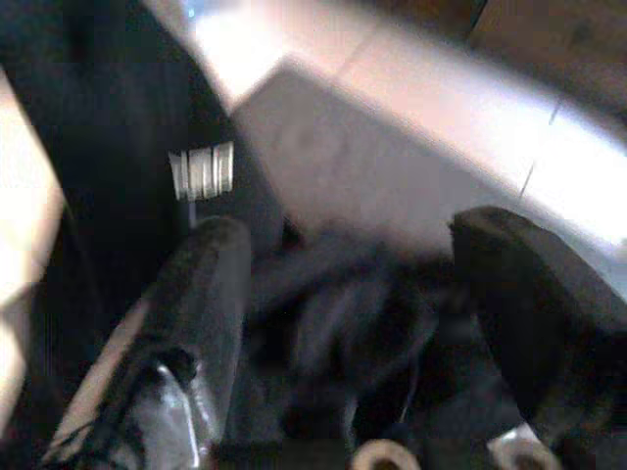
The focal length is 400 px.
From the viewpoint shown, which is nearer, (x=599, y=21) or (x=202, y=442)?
(x=202, y=442)

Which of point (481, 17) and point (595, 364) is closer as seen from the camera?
point (595, 364)

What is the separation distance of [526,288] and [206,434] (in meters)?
0.062

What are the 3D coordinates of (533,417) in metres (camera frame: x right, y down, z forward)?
(0.038, 0.032, 0.067)

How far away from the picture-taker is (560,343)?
65mm

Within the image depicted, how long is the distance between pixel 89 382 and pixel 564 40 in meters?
1.099

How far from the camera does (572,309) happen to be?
0.063 m

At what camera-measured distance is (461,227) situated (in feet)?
0.296

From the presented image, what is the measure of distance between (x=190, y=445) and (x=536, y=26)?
3.551 feet

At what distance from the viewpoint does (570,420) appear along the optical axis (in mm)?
60

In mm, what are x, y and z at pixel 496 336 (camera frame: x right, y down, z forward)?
(38, 22, 81)

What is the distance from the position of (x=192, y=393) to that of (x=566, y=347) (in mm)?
61

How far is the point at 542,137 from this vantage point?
94.5 centimetres

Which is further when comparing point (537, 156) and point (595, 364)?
point (537, 156)

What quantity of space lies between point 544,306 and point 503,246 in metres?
0.014

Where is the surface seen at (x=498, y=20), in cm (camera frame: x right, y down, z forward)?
(43.0, -48.7, 89.4)

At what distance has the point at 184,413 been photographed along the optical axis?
61 millimetres

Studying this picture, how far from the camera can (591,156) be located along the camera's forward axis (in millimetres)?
936

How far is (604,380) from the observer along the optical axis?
0.057 meters

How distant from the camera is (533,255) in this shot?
0.069 m
